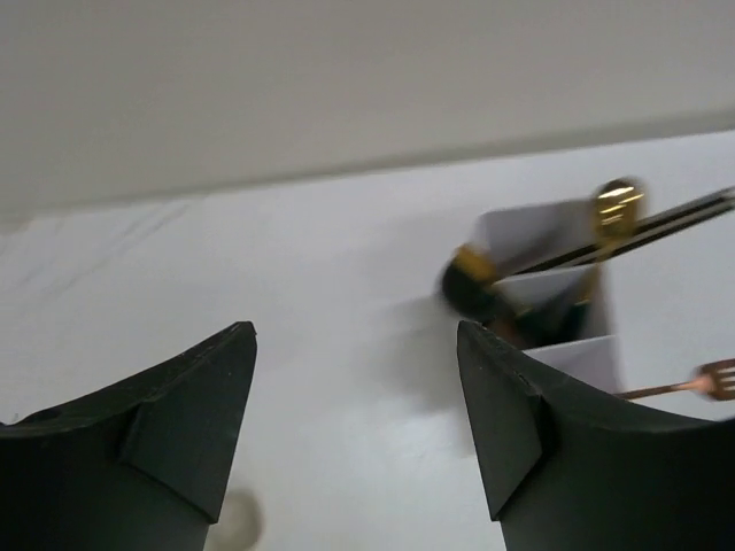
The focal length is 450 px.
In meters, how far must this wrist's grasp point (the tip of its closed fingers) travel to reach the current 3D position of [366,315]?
0.278

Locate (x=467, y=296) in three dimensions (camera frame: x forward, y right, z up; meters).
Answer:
(0.280, 0.060, -0.009)

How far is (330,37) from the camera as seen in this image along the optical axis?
13.85 inches

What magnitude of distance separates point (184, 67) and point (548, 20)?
1.005 ft

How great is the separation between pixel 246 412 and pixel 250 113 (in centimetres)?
26.3

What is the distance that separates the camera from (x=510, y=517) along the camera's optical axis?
0.308ft

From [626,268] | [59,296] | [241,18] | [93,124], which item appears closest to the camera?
[241,18]

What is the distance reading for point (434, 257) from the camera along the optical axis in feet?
1.507

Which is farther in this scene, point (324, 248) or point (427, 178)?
point (427, 178)

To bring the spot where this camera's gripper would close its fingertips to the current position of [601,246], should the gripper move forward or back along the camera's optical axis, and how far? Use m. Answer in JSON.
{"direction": "forward", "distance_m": 0.176}

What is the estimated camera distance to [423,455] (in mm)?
375

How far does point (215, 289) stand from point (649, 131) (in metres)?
0.556

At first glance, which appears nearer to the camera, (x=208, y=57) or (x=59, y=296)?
(x=208, y=57)

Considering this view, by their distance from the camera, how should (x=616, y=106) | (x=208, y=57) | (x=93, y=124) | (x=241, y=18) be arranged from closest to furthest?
(x=241, y=18) < (x=208, y=57) < (x=93, y=124) < (x=616, y=106)

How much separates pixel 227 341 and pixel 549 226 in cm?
30.0

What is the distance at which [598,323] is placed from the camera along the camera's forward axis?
34.7cm

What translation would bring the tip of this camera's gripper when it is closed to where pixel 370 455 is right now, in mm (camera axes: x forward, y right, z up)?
(223, 5, -128)

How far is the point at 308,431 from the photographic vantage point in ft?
1.239

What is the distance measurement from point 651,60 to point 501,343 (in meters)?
0.488

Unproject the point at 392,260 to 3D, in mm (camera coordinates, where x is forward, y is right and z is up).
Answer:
(455, 21, 22)

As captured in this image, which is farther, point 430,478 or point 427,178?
point 427,178

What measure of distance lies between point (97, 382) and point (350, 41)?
356 millimetres

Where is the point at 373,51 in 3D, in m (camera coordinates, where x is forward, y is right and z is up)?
(0.373, 0.002, 0.193)

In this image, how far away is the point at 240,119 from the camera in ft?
1.331

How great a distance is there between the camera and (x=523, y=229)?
1.157 ft

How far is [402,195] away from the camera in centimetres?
49.0

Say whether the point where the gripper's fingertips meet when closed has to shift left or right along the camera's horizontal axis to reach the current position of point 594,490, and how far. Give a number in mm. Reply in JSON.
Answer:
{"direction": "right", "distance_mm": 36}
